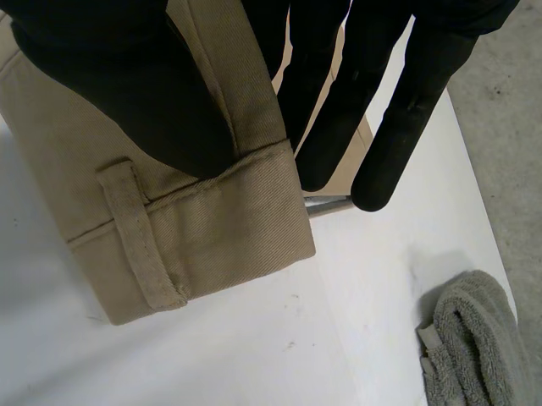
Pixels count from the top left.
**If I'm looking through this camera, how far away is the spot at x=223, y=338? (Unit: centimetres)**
approx. 20.4 centimetres

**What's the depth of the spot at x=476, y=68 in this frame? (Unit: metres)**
approx. 0.624 metres

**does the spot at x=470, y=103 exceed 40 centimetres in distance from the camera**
yes

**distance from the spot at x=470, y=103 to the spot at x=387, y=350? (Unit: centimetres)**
approx. 54.3 centimetres

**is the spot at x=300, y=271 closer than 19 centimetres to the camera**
no

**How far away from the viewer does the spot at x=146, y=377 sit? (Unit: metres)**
approx. 0.170 metres

